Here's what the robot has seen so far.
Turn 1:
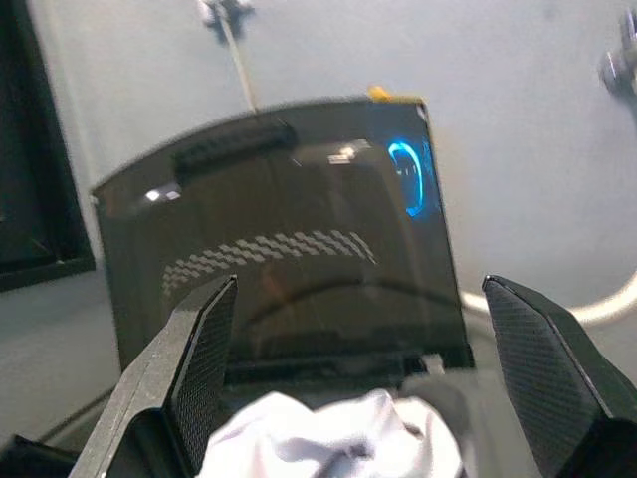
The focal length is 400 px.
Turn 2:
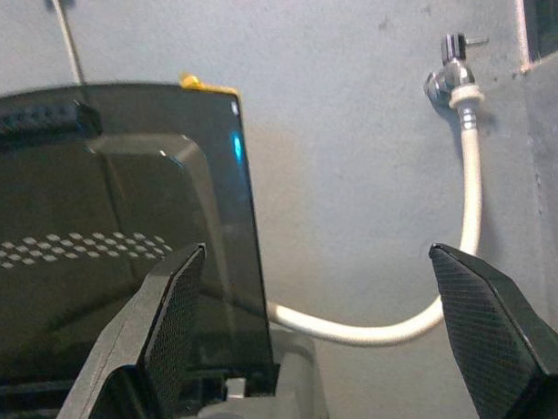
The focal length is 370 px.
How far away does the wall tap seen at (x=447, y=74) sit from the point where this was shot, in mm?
437 millimeters
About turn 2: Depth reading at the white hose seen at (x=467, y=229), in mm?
381 millimeters
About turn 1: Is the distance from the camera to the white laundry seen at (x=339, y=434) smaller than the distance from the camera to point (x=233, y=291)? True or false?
false
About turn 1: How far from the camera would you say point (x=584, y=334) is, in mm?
79 millimeters
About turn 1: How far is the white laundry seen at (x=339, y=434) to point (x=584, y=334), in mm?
274 millimeters
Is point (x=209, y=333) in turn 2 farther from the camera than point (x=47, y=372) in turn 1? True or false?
false
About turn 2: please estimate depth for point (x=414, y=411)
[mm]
532 millimeters
